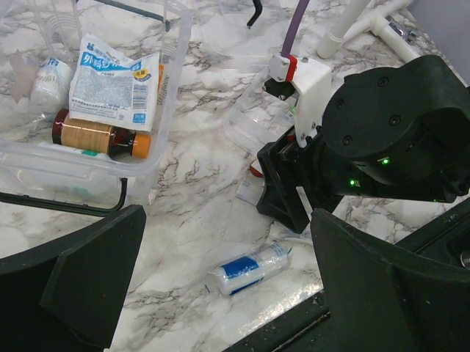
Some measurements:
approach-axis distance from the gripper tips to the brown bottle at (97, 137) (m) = 0.152
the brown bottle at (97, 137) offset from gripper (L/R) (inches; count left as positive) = 5.7
